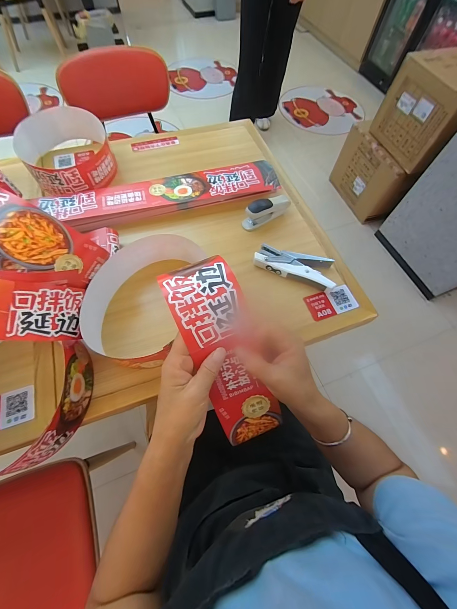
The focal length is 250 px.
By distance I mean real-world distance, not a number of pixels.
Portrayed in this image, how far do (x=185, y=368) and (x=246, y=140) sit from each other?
2.285ft

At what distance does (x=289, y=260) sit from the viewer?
0.51 m

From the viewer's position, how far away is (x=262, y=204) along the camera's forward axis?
55.5cm

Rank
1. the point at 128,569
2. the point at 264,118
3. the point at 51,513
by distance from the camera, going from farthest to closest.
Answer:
the point at 264,118 > the point at 51,513 > the point at 128,569

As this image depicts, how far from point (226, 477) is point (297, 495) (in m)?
0.18

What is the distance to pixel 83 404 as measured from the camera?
0.39 metres

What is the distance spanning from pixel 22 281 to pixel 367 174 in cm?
163.0

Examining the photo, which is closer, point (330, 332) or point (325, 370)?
point (330, 332)

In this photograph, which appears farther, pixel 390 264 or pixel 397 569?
pixel 390 264

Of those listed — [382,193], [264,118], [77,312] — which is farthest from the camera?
[264,118]

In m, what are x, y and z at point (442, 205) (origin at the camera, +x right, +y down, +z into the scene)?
(0.952, -0.440, 1.112)

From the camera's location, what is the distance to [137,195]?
56.1 centimetres

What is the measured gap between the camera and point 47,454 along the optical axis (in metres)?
0.35

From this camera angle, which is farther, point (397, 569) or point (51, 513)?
point (51, 513)

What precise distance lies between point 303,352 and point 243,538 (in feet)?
0.72

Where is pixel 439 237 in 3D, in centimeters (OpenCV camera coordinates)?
(99.4, -31.3, 117.6)

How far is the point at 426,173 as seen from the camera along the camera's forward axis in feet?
3.76

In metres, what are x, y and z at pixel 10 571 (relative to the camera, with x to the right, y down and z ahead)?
(-0.501, 0.613, 0.574)

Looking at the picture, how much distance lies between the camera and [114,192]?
56.1 cm

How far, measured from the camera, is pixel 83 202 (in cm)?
54.4

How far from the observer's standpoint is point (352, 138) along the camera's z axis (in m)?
1.43

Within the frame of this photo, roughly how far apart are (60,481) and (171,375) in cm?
70.3

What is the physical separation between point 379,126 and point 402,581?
5.562ft
